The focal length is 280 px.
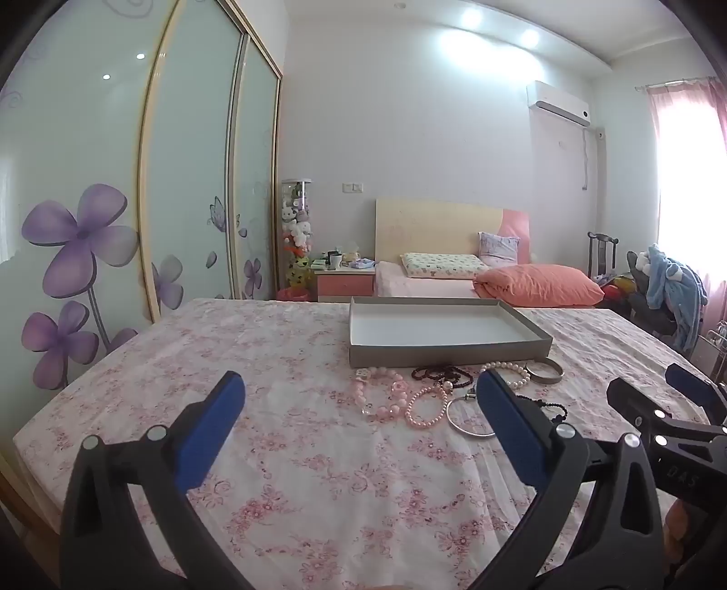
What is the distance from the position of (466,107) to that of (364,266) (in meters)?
1.789

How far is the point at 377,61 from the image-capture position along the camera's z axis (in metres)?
1.887

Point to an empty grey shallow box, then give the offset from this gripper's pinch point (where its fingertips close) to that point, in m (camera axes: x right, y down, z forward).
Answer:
[447,352], offset (0.115, 0.041, 0.230)

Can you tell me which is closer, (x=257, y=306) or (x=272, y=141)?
(x=257, y=306)

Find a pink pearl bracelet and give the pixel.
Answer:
(427,422)

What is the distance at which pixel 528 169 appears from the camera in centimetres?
218.0

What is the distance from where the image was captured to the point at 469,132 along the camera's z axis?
2096 mm

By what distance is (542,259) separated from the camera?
244.2 centimetres

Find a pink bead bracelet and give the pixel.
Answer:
(381, 395)

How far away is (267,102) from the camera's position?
69.96 inches

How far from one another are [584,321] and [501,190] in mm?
2171

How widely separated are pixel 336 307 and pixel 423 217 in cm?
190.7

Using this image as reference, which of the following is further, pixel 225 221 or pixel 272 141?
pixel 272 141

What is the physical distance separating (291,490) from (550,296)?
4.725 feet

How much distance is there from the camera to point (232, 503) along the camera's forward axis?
156 mm

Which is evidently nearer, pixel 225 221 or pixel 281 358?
pixel 281 358

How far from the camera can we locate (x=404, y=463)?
214mm

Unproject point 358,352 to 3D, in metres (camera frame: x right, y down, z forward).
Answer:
(-0.005, 0.073, 0.358)

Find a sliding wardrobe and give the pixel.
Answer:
(90,204)

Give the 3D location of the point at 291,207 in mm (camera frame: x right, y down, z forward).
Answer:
(-562, -710, 2100)

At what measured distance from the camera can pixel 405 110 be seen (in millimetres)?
2048

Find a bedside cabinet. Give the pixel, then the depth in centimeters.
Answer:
(345, 284), 213.2 centimeters
